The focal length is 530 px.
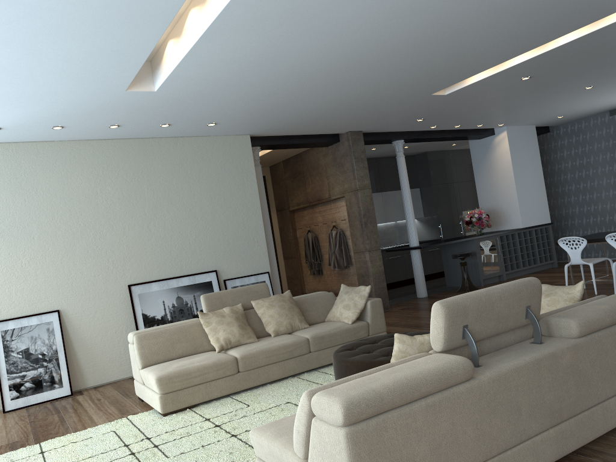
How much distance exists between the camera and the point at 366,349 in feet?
14.8

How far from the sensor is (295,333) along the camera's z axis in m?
5.72

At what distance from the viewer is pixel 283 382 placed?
518cm

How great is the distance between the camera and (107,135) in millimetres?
6543

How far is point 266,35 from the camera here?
4.21m

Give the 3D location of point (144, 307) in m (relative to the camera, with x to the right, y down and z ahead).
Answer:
(-2.06, 0.96, 6.70)

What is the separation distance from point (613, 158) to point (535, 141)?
152cm

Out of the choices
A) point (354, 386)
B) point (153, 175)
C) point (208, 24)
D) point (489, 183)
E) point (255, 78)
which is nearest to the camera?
point (354, 386)

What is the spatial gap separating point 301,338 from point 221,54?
9.23 feet

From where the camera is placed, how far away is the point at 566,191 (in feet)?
38.3

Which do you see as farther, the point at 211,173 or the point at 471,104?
the point at 471,104

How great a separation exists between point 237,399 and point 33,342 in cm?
278

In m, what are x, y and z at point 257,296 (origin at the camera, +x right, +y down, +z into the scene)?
(-0.57, 0.73, 5.94)

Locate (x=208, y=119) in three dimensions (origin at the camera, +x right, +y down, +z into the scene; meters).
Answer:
(-1.22, -1.37, 6.54)

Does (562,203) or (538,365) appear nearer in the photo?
(538,365)

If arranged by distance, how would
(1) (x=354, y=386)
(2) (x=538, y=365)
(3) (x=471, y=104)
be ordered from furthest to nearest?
(3) (x=471, y=104)
(2) (x=538, y=365)
(1) (x=354, y=386)

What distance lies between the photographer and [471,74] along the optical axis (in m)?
6.36

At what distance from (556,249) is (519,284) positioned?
1015 centimetres

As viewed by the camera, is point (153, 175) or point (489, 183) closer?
point (153, 175)

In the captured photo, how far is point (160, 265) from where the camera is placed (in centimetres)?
692

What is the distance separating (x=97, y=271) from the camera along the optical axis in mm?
6533

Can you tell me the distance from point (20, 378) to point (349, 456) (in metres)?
5.12

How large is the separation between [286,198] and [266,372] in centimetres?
594
